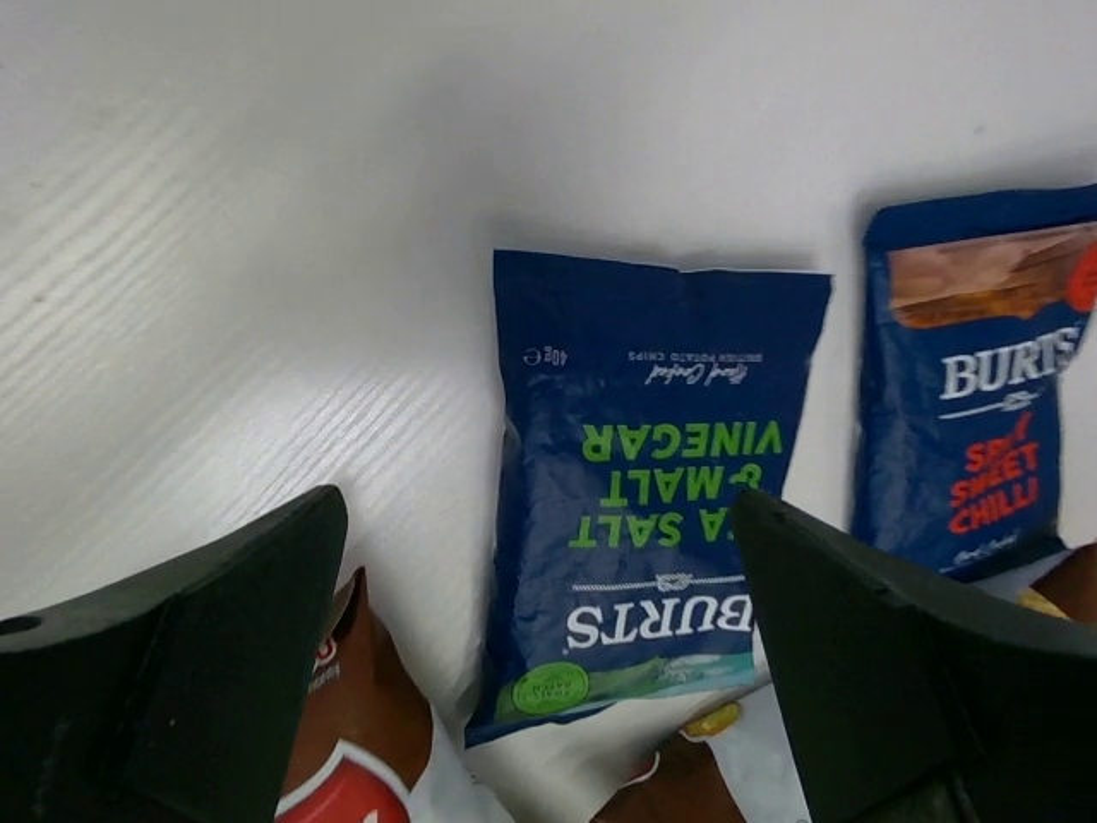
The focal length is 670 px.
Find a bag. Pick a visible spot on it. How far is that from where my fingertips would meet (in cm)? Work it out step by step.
Where the fingertips would meet: pixel (542, 504), depth ≈ 14.9 cm
Bag: pixel (653, 381), depth ≈ 22.9 cm
Ahead = object depth - fingertip depth = 22.9 - 14.9 = 8.0 cm
Right of the fingertips ≈ 3.7 cm
Down from the fingertips ≈ -3.2 cm
Straight-line distance = √(ahead² + right² + down²) = √(8.0² + 3.7² + (-3.2)²) = 9.4 cm
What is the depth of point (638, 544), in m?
0.24
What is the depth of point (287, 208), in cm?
19.8
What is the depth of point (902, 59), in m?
0.25
